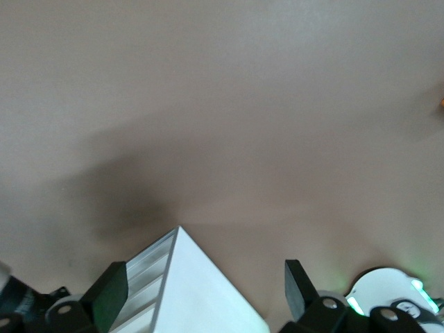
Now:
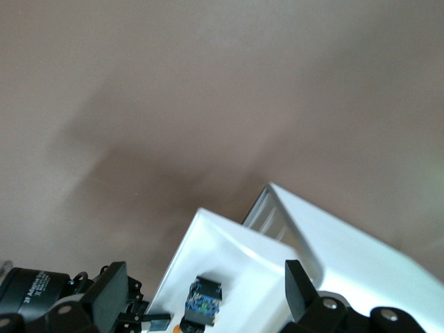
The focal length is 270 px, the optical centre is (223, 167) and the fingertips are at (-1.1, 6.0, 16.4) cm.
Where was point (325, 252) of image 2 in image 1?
[168, 313]
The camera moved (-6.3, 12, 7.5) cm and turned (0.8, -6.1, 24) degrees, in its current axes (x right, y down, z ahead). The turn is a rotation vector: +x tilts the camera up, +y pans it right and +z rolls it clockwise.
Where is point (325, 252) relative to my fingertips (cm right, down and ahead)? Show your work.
In image 1: (168, 313)
Lens distortion: small
Corrected for the turn = (168, 313) rotated by (-0.8, 6.1, -24) degrees = (261, 321)
Shift in y = 321 - 252 = 69 px
Pixels from centre = 321 - 167 = 154 px
Depth = (focal length * move down - pixels from centre * move ahead) / shift = (270 * 12 - 154 * 7.5) / 69 = (3240 - 1155) / 69 = 2085 / 69 = 30.2 cm
Right of the camera = (x - centre x) * depth / focal length = (325 - 223) * 30.2 / 270 = 11.4 cm
Down from the camera = (y - centre y) * depth / focal length = (252 - 167) * 30.2 / 270 = 9.5 cm
Offset = (right, down, depth) - fingertips = (11.4, 9.5, 30.2) - (-1.1, 6.0, 16.4) = (12.5, 3.5, 13.8) cm
If I closed now, would that point be between the fingertips? no
